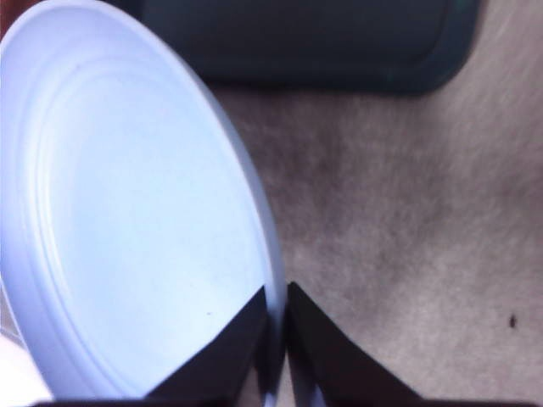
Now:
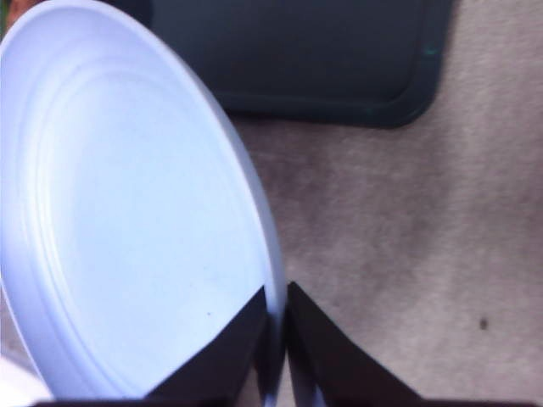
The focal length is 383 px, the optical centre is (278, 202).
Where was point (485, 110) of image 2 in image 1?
[526, 76]
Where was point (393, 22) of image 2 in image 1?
out of view
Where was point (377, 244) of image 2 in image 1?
[395, 231]
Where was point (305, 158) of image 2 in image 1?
[315, 133]
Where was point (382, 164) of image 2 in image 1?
[402, 140]
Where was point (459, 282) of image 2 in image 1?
[487, 275]
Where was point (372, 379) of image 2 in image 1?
on the gripper
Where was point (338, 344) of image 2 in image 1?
on the gripper
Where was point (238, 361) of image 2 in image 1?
on the gripper
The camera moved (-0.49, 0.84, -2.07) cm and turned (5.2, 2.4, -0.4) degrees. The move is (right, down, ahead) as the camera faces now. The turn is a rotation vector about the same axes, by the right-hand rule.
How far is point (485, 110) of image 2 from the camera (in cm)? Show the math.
Same point in image 1: (526, 76)
Lens distortion: small
Corrected for the turn = (526, 76) rotated by (-5.2, -2.4, 0.4) degrees = (499, 118)
Parallax in x = 499 - 485 = 14 px
Pixels from centre = 499 - 278 = 221 px
Depth = (focal length * move right - pixels from centre * move ahead) / parallax = (383 * (-0.49) - 221 * (-2.07)) / 14 = (-187.67 - (-457.47)) / 14 = 269.8 / 14 = 19.3 cm
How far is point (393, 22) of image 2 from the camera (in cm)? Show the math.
Same point in image 1: out of view, so can't triangulate
Depth ~ 20.7 cm
